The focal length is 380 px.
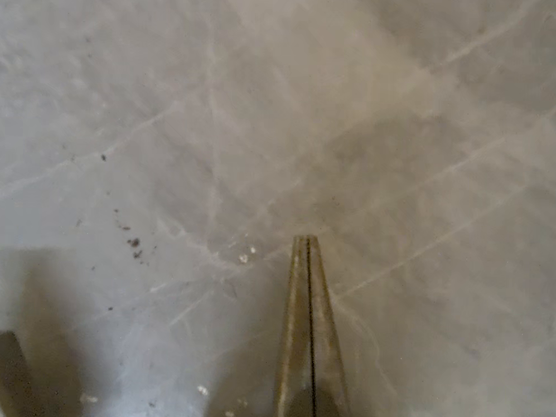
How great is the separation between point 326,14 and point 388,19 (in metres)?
0.014

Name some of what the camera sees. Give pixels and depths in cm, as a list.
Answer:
- orange long-nosed pliers [309,368]: 7.7 cm

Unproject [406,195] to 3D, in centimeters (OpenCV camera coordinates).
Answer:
(3.1, -0.3, 9.0)

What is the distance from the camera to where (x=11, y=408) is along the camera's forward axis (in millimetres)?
78

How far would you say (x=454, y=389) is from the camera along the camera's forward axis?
0.301ft

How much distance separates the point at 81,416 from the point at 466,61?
0.123 m

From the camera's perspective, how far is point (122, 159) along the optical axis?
0.090 metres

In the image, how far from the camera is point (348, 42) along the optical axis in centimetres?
8.9

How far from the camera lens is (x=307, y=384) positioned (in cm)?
7.6

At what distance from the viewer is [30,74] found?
0.293 feet

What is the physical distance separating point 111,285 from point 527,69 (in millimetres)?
109

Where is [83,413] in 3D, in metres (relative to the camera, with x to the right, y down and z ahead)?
(-0.049, 0.049, 0.092)

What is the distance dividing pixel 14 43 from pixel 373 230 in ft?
0.302

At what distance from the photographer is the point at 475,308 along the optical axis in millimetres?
91

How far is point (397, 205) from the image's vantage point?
0.090 m
